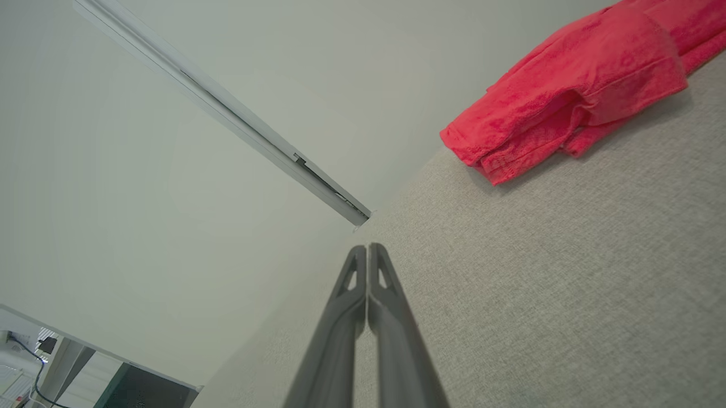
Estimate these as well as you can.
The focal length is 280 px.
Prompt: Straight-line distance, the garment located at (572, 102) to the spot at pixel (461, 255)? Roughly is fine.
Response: roughly 14 cm

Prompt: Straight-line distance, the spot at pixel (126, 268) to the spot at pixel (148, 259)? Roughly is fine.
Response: roughly 8 cm

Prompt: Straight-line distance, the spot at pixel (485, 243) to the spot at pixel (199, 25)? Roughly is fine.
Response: roughly 71 cm

